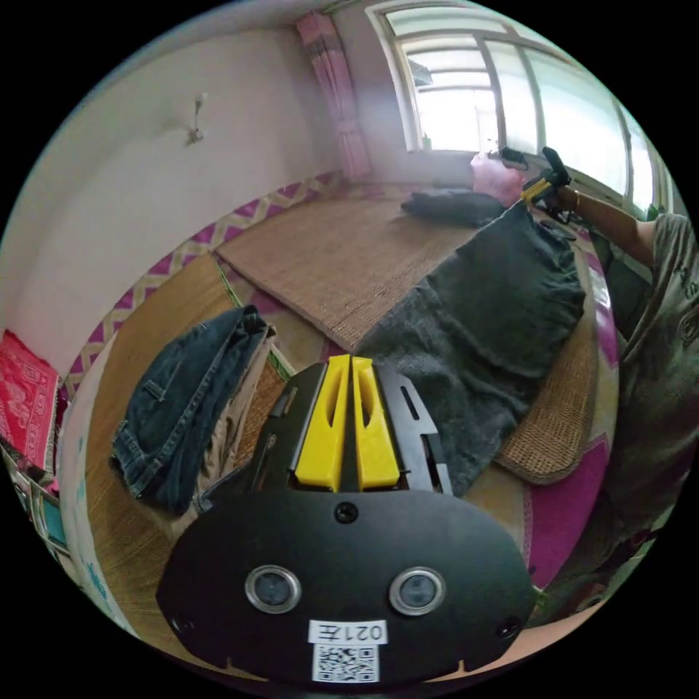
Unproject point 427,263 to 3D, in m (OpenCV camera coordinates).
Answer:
(0.190, -0.239, 0.490)

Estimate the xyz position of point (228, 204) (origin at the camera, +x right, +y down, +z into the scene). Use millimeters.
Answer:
(-968, -1152, 1149)

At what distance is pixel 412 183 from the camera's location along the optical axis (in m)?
1.29

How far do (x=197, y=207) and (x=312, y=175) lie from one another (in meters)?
1.01

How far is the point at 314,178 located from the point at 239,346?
1933mm

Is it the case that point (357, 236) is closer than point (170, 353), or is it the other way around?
point (170, 353)

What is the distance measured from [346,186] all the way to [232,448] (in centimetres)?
220.4

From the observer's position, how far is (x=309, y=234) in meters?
0.82

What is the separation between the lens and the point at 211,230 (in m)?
1.17

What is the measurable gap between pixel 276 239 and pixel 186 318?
1.894 feet

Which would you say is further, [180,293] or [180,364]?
[180,293]

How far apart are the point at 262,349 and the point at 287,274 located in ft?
1.08

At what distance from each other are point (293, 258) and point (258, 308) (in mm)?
263

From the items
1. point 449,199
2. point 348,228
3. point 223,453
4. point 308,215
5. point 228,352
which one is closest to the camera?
point 223,453

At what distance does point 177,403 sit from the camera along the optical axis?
240 millimetres

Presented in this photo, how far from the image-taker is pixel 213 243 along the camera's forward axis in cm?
123.4

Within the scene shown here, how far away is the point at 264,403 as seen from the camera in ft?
1.01

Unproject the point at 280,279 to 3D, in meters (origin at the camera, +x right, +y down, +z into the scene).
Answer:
(-0.223, -0.226, 0.578)

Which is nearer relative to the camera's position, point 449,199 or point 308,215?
point 449,199

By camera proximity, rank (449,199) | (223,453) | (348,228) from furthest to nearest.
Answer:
(348,228) > (449,199) > (223,453)

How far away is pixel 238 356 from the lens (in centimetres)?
32.8

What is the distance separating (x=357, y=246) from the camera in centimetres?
62.4

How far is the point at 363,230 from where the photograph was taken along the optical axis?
714 millimetres
